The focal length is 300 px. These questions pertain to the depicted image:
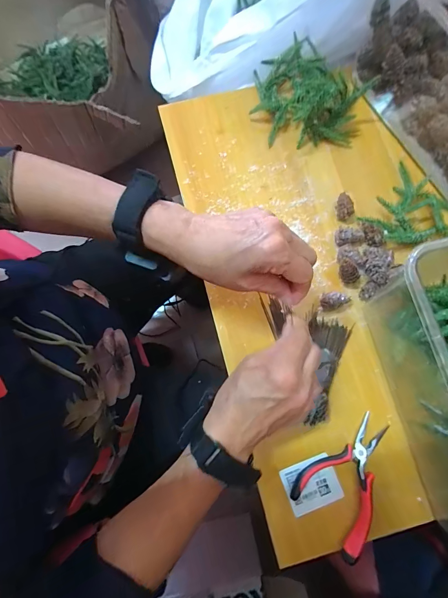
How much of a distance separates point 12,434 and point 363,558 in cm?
71.0

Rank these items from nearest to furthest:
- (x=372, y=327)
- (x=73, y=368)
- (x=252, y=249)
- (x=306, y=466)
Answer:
(x=252, y=249)
(x=73, y=368)
(x=306, y=466)
(x=372, y=327)

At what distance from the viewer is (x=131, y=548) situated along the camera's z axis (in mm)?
252

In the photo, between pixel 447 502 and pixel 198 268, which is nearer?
pixel 198 268

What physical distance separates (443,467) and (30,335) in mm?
450

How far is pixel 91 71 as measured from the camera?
3.204 ft

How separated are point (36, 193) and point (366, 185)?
50.7 cm

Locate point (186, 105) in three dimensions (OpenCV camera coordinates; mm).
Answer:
(-55, -287, 443)

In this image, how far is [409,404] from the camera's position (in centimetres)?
34.7

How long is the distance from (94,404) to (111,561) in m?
0.13

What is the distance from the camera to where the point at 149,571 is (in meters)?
0.25

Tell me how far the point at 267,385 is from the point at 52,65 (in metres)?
1.29

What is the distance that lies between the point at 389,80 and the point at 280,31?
0.16 meters

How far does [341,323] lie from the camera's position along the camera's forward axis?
37.0 cm

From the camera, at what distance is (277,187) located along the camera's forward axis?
1.349ft

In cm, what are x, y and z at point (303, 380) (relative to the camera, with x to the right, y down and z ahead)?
(6.8, 6.9, 25.5)

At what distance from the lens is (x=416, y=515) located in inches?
13.04

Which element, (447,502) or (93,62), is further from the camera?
(93,62)

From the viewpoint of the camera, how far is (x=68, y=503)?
27.9cm

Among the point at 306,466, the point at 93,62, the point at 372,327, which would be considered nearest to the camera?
the point at 306,466

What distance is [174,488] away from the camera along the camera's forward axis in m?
0.26

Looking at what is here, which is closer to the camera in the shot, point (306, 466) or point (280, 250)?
point (280, 250)

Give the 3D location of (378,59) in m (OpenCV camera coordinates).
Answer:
(0.197, -0.305, 0.382)
